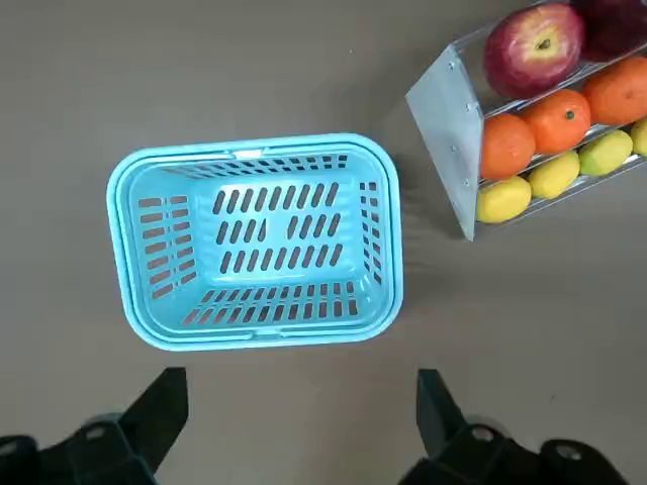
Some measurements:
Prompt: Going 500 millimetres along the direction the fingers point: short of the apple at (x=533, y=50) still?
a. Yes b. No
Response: b

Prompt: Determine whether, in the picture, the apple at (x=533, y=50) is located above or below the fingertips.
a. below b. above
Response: b

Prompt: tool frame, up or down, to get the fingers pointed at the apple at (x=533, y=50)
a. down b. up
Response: b

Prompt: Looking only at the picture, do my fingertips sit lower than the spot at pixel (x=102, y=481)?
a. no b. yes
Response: a

